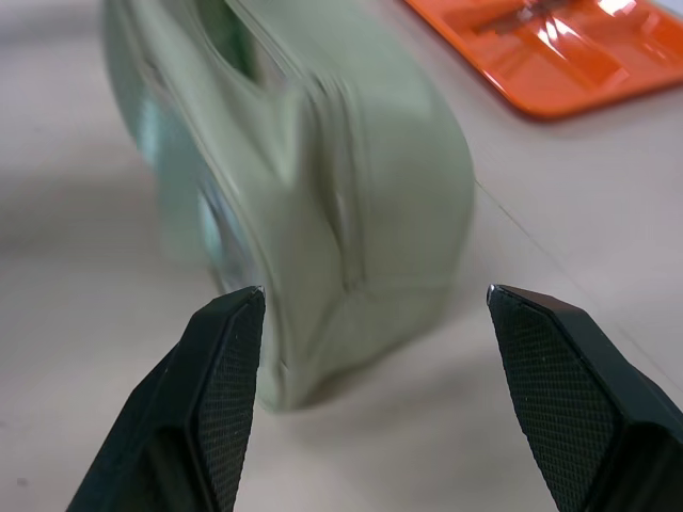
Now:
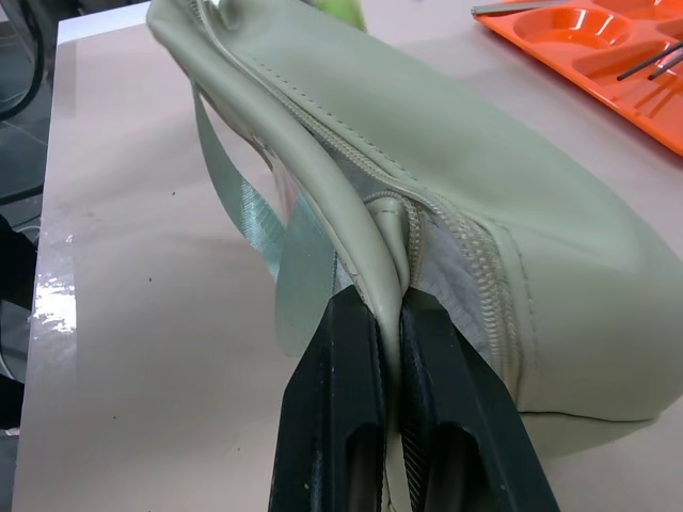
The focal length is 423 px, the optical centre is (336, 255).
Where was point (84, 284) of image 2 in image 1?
out of view
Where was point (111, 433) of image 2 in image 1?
out of view
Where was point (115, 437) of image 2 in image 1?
out of view
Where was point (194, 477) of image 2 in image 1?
[55, 392]
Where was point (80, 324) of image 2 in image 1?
out of view
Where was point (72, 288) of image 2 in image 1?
out of view
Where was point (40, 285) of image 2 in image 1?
out of view
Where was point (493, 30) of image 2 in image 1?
out of view
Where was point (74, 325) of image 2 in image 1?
out of view
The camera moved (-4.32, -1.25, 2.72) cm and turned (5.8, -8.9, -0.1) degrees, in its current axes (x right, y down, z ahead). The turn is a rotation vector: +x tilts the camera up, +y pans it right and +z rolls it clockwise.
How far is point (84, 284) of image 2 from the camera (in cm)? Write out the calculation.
Same point in image 1: out of view, so can't triangulate
Depth ≈ 28.9 cm
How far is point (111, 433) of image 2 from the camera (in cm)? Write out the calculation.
Same point in image 1: out of view, so can't triangulate
Depth ≈ 21.9 cm
